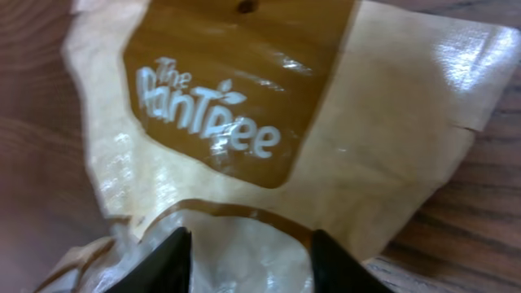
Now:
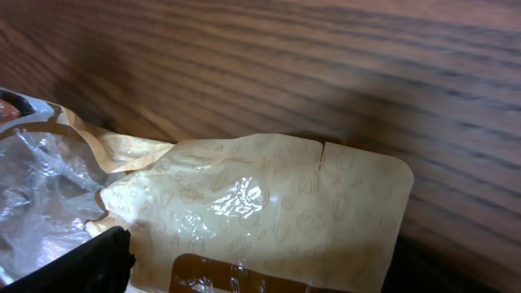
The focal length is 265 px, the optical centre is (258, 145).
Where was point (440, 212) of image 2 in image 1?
out of view
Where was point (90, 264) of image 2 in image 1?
on the gripper
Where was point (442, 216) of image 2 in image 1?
out of view
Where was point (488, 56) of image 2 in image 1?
out of view
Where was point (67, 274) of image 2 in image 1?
on the gripper
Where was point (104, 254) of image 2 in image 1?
on the gripper
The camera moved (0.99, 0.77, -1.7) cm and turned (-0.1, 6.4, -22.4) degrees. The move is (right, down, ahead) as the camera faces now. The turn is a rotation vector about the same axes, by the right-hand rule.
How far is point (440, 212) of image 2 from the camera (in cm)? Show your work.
Match in image 1: out of view, so can't triangulate
Estimated depth: about 9.0 cm
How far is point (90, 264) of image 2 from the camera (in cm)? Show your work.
Match in image 1: it moves with the camera, so can't triangulate
Estimated depth: about 7.2 cm
